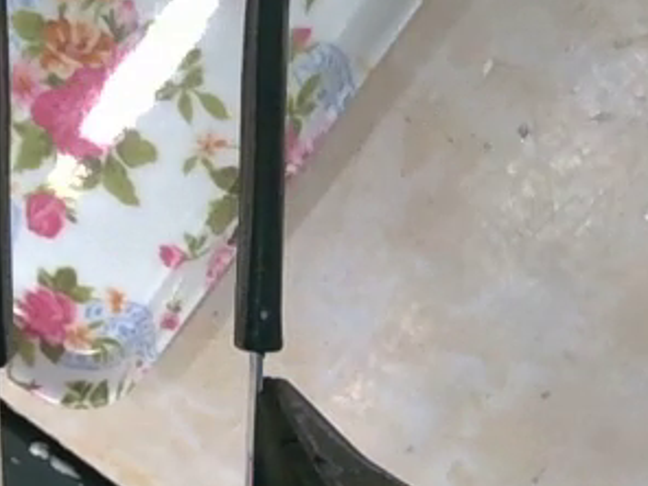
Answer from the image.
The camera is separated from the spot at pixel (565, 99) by 9.4 inches.
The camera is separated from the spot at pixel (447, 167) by 9.7 inches.
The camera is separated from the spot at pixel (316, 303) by 10.3 inches.
